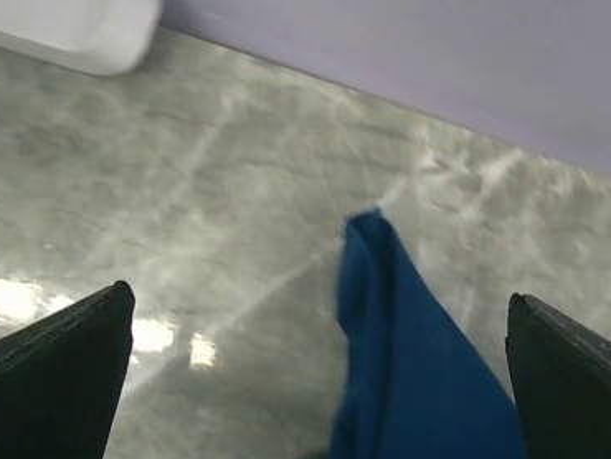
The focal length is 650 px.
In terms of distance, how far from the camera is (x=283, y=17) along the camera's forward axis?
8.67 inches

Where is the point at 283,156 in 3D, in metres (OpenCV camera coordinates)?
(-0.008, -0.026, 0.232)

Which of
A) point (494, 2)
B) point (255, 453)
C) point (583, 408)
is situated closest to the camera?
point (583, 408)

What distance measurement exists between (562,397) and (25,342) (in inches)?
3.59

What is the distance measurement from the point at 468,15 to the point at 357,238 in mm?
83

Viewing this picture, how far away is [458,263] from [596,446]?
0.453 feet

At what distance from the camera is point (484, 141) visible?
9.41 inches

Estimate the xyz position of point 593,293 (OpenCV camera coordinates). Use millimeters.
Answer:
(106, 23, 231)

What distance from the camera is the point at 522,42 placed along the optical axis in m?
0.19

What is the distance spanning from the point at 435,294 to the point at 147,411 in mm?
105

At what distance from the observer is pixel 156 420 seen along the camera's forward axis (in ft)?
0.70

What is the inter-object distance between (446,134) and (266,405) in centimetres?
11.7

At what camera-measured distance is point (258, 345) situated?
22.0cm

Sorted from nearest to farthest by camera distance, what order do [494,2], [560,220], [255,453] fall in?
[494,2], [255,453], [560,220]

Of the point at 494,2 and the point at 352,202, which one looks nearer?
the point at 494,2

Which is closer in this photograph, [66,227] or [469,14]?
[469,14]

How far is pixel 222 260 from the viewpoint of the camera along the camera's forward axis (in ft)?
0.74

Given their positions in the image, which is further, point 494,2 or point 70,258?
point 70,258

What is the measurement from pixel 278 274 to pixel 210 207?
0.109ft

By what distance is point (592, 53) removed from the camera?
183 mm

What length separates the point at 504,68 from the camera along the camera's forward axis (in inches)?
8.08

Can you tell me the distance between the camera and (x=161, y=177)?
228mm

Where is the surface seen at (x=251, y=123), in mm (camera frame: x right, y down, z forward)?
(-19, -38, 234)
